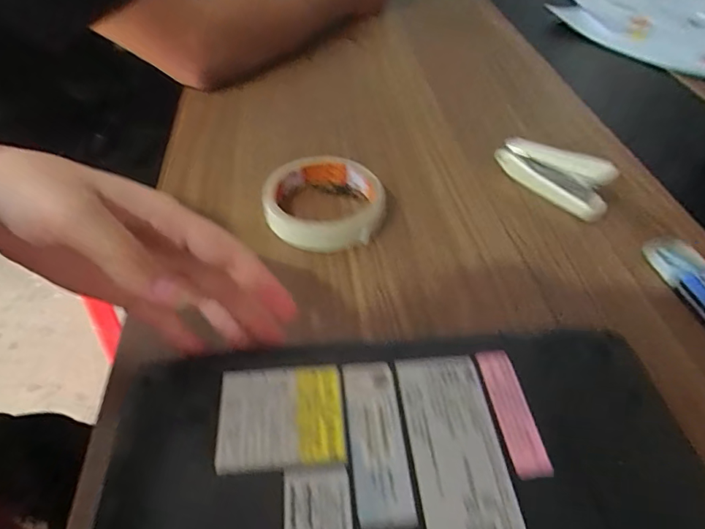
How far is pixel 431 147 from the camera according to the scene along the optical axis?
443 millimetres

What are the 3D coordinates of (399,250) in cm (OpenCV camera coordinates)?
(3.4, -1.0, 33.7)

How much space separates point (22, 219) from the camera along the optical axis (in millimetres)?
188

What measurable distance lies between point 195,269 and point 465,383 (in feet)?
0.474

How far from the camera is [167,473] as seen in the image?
19.7cm

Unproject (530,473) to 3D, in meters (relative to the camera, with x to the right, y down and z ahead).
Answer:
(0.076, 0.089, 0.200)

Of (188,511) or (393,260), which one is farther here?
(393,260)

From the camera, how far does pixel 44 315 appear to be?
4.082 feet

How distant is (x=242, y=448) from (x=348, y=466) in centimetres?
4.6

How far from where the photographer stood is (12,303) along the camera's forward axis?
1.238 m

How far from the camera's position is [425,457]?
202mm

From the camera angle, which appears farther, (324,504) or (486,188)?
(486,188)

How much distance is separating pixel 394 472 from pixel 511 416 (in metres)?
0.062

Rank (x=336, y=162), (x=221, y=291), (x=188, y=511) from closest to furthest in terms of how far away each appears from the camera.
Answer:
1. (x=188, y=511)
2. (x=221, y=291)
3. (x=336, y=162)

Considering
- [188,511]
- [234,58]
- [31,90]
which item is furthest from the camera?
[31,90]

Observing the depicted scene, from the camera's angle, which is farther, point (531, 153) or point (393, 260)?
point (531, 153)

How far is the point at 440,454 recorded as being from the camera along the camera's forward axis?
0.202 meters

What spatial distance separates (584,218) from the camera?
0.366m

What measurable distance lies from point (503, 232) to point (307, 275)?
5.99 inches

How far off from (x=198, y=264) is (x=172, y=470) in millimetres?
93

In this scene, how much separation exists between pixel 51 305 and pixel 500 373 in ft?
4.445

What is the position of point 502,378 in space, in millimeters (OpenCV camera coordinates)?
(74, 56, 230)

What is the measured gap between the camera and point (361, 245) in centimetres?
33.9
